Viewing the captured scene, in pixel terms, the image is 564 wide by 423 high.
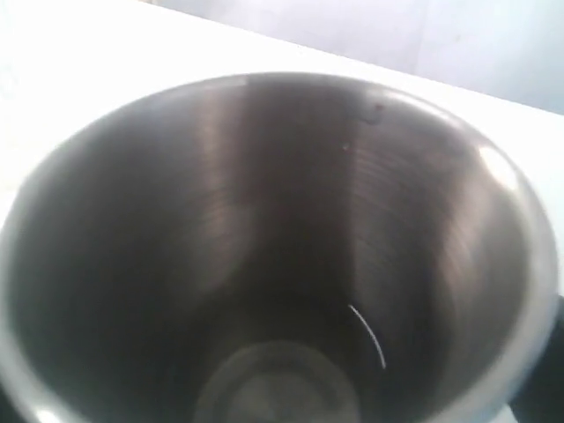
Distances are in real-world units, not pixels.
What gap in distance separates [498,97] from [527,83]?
0.03 meters

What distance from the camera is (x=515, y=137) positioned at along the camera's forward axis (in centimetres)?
32.3

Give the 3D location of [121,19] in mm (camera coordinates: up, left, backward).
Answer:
(191, 178, -489)

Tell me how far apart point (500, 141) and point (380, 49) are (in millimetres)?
179

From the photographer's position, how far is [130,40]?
0.45 meters

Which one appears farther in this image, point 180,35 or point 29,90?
point 180,35

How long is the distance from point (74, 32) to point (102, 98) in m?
0.16

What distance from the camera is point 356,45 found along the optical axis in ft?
1.51

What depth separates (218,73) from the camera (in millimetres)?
392

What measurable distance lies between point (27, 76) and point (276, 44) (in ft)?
0.74

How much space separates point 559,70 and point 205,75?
1.002 ft

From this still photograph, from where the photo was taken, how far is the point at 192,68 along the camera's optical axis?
0.40 meters

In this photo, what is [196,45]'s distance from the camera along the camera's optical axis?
0.44 m

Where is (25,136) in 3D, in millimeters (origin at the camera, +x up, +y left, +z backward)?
(38, 177, -305)

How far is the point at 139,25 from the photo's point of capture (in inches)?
18.75

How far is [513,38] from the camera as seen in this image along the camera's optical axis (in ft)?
1.25

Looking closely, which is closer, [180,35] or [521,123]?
[521,123]

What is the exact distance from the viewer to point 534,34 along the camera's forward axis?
37.0cm

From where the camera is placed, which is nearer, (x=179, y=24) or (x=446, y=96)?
(x=446, y=96)

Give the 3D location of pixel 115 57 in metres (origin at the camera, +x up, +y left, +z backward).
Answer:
(0.126, 0.156, -0.412)

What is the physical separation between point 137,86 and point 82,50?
3.91 inches
